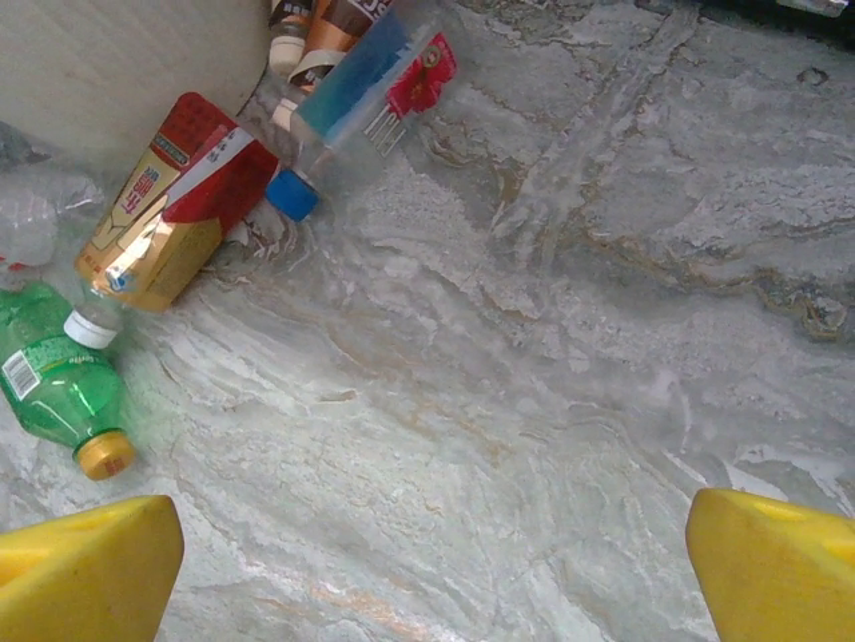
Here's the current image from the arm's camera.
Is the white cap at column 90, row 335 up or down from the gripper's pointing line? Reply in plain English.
The gripper should go down.
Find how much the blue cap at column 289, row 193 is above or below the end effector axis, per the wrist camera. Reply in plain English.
Looks like 0.5 centimeters up.
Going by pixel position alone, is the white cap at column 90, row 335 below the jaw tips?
No.
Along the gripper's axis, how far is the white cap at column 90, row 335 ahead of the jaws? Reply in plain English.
About 24.3 centimeters along the axis.
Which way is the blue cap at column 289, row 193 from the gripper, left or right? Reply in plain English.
The answer is left.
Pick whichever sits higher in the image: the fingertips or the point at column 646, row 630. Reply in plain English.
In the image, the fingertips appear higher than the point at column 646, row 630.
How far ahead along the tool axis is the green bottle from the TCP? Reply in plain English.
21.3 centimeters.
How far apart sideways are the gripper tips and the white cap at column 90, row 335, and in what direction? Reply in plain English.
Roughly 22.8 centimeters left.
